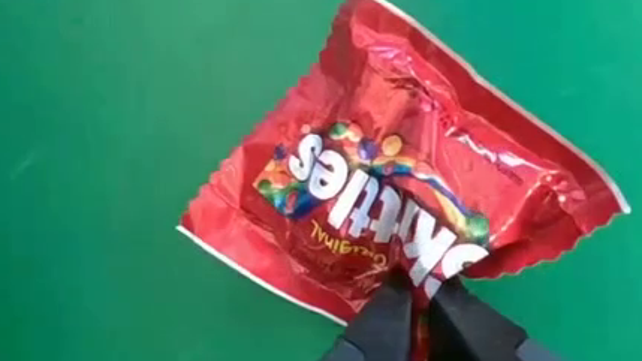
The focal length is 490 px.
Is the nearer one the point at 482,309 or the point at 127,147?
the point at 482,309

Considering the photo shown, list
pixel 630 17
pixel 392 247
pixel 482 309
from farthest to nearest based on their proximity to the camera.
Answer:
pixel 630 17 > pixel 392 247 > pixel 482 309

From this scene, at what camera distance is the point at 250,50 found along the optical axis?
145mm

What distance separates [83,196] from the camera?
5.83 inches

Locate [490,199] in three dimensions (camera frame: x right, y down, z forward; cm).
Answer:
(3.7, 0.4, 10.2)

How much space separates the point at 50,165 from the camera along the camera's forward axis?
0.493 feet

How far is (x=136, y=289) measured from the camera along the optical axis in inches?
5.63

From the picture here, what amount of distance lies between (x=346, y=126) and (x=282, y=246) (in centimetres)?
3.3

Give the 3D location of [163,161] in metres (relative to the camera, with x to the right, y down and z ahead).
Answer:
(-0.044, -0.005, 0.146)

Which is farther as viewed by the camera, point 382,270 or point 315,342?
point 315,342

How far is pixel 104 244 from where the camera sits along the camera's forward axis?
14.6 cm

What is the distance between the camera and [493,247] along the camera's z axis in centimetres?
10.0

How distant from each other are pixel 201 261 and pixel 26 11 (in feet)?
0.30

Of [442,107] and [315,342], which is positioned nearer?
[442,107]

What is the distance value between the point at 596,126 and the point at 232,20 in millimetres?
108

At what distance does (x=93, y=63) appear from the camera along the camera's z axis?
151mm

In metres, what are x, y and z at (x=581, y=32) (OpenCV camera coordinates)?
(0.074, -0.042, 0.132)

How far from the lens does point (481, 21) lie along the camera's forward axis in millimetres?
137

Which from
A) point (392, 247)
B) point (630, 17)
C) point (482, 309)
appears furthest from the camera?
point (630, 17)

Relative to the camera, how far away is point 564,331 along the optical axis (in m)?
0.12

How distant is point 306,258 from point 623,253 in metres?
0.09

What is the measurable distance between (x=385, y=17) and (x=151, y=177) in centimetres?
7.9

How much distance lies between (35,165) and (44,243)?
2.3 cm
